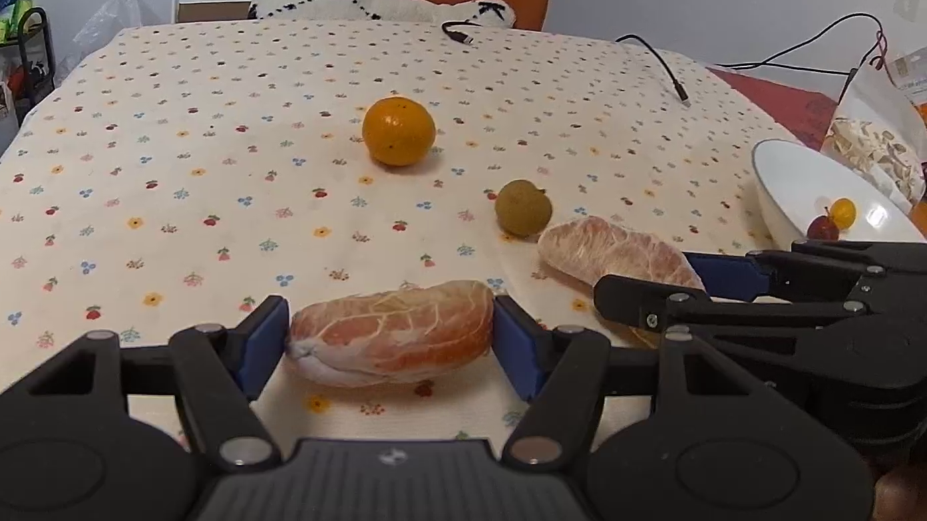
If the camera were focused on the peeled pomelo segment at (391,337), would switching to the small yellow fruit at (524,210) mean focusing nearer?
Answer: no
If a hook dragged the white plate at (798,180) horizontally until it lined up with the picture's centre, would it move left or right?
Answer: left
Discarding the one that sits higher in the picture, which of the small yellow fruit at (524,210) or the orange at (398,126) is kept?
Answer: the small yellow fruit
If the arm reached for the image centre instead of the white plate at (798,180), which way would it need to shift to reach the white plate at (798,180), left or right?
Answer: right
